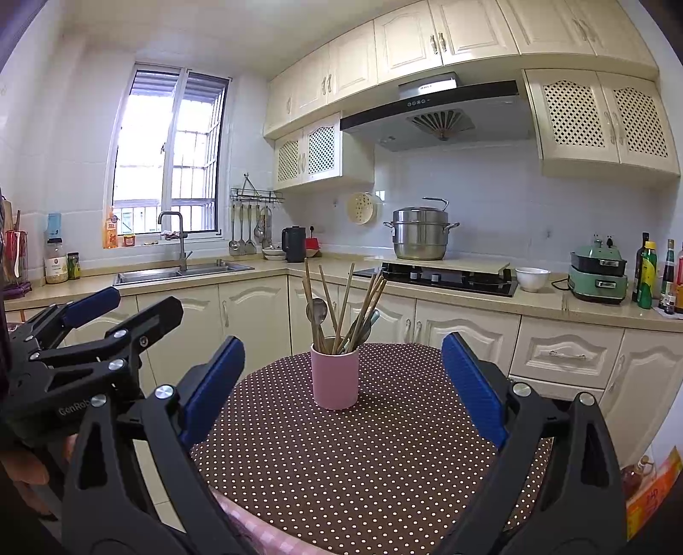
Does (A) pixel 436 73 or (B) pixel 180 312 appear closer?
(B) pixel 180 312

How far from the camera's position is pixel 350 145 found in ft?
5.024

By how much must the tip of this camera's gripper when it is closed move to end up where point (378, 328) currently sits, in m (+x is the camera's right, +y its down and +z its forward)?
(0.151, 0.244, 0.967)

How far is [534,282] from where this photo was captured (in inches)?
31.34

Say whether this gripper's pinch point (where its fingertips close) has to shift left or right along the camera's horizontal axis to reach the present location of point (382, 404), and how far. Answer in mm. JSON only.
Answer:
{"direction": "right", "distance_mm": 68}

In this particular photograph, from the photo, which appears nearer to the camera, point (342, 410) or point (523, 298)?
point (342, 410)

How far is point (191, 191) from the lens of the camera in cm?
164.4

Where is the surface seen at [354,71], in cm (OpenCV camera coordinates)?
(6.4, -109.2, 120.7)

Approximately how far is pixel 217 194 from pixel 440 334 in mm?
1711

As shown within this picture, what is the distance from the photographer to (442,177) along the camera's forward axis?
139.9 centimetres

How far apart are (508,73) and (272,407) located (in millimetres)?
1460

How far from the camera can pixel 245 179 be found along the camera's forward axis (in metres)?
1.821

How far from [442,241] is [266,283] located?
93.6 centimetres

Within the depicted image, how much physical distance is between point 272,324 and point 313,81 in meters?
1.568

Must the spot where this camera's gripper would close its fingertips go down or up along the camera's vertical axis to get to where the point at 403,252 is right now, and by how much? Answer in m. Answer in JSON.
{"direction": "up", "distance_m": 0.089}

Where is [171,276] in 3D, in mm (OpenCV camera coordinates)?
(-892, 71, 1162)

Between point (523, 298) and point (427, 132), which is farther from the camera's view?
point (427, 132)

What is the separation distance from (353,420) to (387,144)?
58.91 inches

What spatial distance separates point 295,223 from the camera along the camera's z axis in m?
2.195

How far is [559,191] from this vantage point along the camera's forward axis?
94.0 cm

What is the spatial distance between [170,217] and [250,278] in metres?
0.767

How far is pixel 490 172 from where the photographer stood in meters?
1.195

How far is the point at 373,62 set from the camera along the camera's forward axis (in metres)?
1.115

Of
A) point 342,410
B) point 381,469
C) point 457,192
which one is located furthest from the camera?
point 457,192

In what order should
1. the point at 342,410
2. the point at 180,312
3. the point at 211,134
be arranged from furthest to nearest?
the point at 211,134
the point at 342,410
the point at 180,312

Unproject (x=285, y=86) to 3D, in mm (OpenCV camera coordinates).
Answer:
(-441, -1351, 1646)

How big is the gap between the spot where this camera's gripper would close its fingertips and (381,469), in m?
0.268
